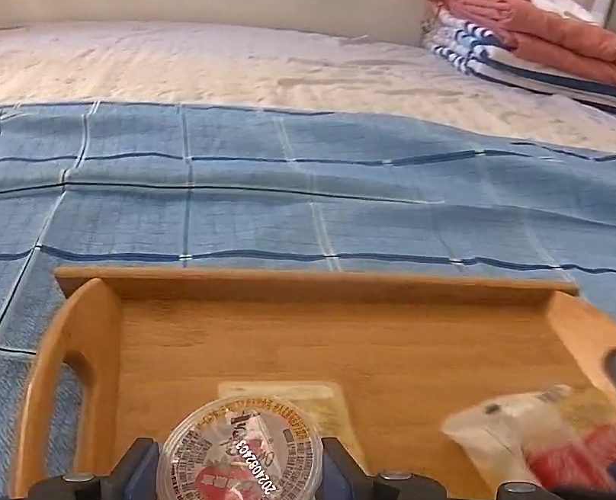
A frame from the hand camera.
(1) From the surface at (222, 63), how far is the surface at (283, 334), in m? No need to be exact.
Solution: Approx. 0.80m.
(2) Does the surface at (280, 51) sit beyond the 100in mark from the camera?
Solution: No.
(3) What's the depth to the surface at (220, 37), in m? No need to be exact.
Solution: Approx. 1.25m.
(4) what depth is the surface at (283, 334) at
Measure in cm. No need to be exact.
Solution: Approx. 33cm.
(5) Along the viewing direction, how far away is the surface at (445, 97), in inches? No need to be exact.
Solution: Approx. 40in.
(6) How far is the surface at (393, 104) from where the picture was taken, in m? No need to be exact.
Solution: Approx. 0.91m.
